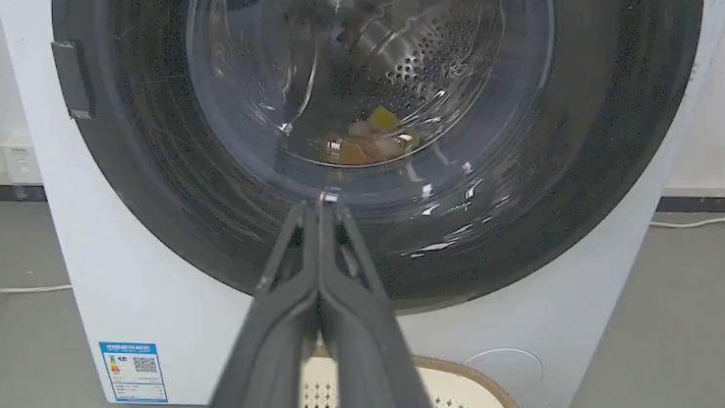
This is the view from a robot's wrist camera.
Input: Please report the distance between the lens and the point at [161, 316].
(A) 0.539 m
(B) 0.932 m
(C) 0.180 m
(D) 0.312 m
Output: (A)
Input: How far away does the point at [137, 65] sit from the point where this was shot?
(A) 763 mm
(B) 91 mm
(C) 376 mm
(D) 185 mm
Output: (C)
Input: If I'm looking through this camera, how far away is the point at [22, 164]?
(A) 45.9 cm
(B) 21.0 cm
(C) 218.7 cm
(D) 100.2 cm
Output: (D)
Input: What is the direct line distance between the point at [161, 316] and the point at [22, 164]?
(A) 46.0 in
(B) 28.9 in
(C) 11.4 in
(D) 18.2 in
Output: (B)
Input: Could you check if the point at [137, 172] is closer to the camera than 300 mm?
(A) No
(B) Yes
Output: (A)
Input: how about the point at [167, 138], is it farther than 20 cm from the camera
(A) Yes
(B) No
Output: (A)
